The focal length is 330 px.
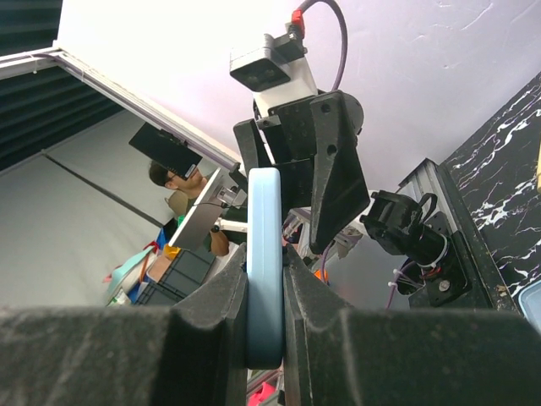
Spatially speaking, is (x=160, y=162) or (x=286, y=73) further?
(x=160, y=162)

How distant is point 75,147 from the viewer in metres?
3.416

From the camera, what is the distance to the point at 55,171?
3.148 metres

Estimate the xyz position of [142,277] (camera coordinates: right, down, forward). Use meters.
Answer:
(-0.941, 0.517, 2.417)

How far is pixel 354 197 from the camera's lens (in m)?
0.281

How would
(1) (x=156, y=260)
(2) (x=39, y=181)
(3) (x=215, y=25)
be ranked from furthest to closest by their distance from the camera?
(2) (x=39, y=181)
(1) (x=156, y=260)
(3) (x=215, y=25)

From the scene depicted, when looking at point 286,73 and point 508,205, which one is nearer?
point 286,73

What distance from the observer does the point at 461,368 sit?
0.100 ft

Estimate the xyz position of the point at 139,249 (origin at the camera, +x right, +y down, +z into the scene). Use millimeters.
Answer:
(-1222, 398, 3082)

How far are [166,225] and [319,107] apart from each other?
326.2 cm

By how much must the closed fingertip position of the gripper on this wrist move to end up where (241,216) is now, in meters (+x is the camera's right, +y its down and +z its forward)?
(-0.148, 0.029, 1.525)

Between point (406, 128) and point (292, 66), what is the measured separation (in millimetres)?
581

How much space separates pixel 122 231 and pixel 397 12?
9.942 feet

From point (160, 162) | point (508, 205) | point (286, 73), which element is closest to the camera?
point (286, 73)

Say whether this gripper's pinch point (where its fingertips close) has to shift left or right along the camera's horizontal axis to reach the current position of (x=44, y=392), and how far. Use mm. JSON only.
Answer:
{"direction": "left", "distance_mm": 19}

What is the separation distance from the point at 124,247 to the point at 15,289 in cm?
84.7

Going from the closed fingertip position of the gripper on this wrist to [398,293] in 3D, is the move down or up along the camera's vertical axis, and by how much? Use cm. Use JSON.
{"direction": "down", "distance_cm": 14.1}

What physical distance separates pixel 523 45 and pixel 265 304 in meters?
0.789

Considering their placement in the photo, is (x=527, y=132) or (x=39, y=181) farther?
(x=39, y=181)

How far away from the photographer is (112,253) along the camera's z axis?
292.8 cm

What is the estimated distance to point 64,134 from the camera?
3361 millimetres

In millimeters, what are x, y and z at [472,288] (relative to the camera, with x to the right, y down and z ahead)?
(287, 116, 467)

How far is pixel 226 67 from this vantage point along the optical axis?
2.547 ft

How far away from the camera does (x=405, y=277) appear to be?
0.613 metres

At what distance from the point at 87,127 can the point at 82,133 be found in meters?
0.101

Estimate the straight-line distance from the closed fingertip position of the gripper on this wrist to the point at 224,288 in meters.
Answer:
0.059

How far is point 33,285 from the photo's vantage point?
8.158ft
